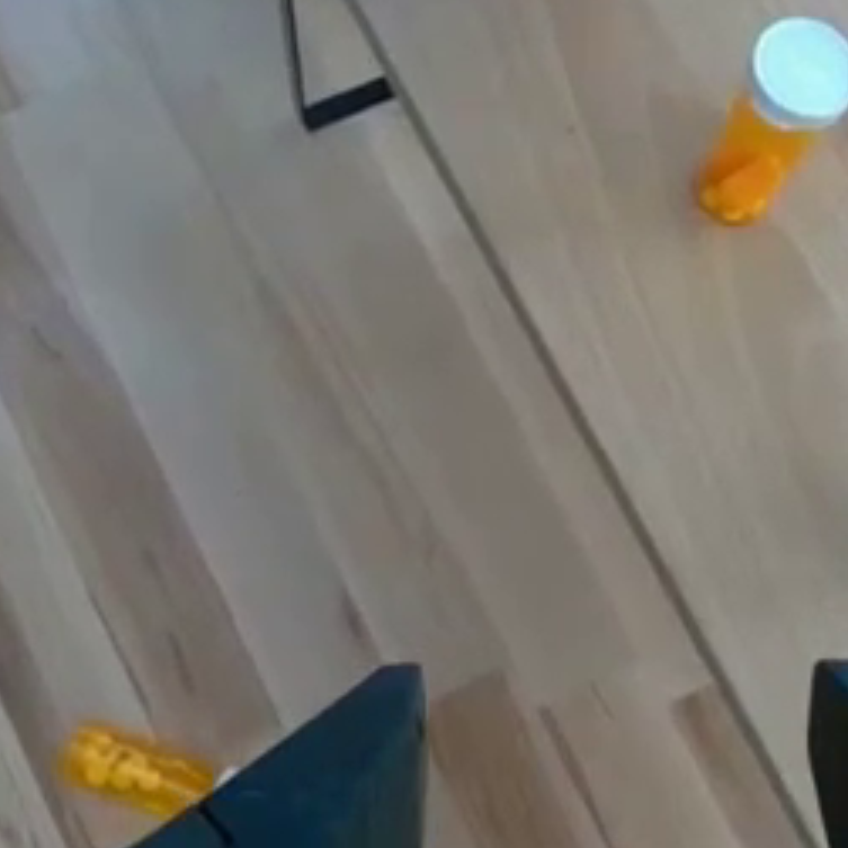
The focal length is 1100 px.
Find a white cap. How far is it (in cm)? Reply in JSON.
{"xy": [805, 65], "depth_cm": 25.7}
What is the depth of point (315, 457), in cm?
43.6
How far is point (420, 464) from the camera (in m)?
0.44
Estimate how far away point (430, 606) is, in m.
0.43
